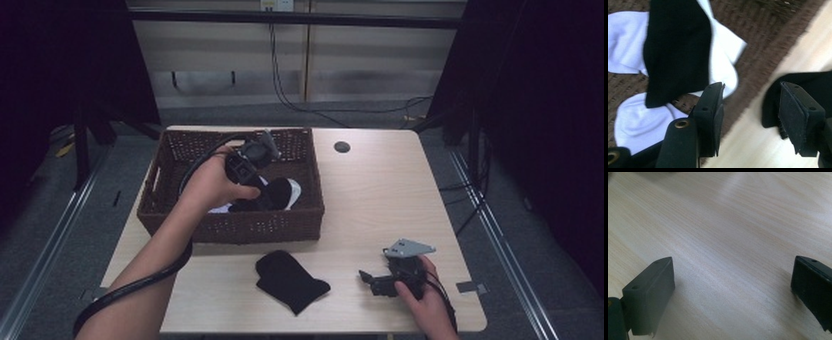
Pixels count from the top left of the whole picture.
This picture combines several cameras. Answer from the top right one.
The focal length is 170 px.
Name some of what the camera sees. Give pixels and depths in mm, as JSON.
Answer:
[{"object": "white socks", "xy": [618, 47], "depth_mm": 236}]

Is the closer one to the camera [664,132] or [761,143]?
[664,132]

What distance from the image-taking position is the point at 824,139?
0.065 m

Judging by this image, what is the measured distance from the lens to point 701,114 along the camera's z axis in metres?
0.072

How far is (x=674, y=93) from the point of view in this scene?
0.740 feet

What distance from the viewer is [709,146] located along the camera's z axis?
0.247 feet

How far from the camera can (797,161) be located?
26.1cm

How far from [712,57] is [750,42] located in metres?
0.062

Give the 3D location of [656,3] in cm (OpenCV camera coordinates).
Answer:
(-7.2, -9.2, 20.0)

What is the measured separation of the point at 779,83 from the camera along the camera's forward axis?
25.3 cm

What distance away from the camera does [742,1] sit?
0.785 ft

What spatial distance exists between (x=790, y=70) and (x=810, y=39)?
0.189ft

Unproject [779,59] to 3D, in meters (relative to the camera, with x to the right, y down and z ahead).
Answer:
(0.047, -0.019, 0.130)

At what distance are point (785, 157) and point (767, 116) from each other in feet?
0.247

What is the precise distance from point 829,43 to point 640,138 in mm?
313

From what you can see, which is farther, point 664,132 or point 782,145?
point 782,145

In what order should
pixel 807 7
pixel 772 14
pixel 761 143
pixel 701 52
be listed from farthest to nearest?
pixel 761 143 → pixel 772 14 → pixel 701 52 → pixel 807 7

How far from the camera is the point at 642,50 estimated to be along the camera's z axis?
216 mm
